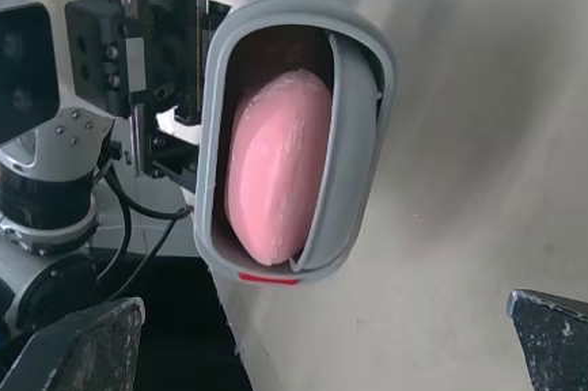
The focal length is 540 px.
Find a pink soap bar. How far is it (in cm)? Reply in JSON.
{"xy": [280, 132], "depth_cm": 11.6}
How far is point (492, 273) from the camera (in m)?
0.168
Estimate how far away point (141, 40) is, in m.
0.194
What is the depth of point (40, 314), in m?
0.397
